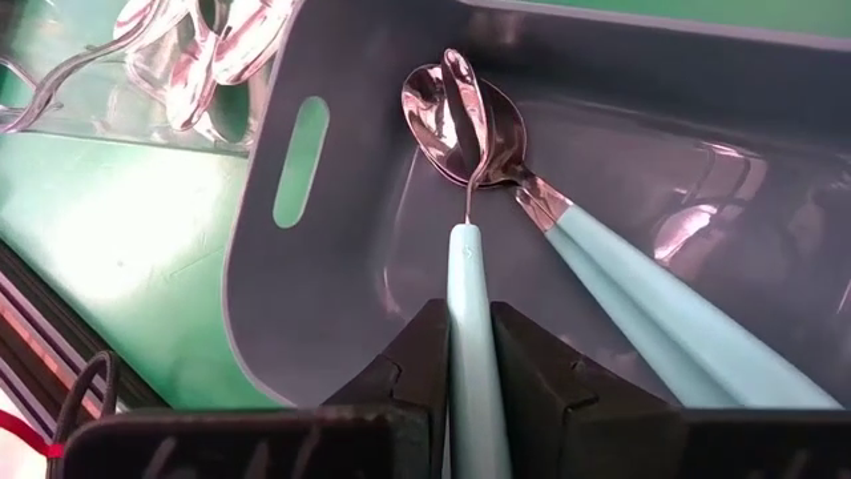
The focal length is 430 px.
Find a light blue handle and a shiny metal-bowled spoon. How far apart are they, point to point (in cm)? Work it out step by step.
Light blue handle: at (761, 379), depth ≈ 13.1 cm
Shiny metal-bowled spoon: at (720, 367), depth ≈ 13.5 cm
Gap in the image plane ≈ 1.0 cm
Depth gap = 13.5 - 13.1 = 0.4 cm
Straight-line distance = √(gap in the image plane² + depth gap²) = √(1.0² + 0.4²) = 1.1 cm
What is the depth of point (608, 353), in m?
0.17
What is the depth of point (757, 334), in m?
0.15
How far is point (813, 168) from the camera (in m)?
0.14
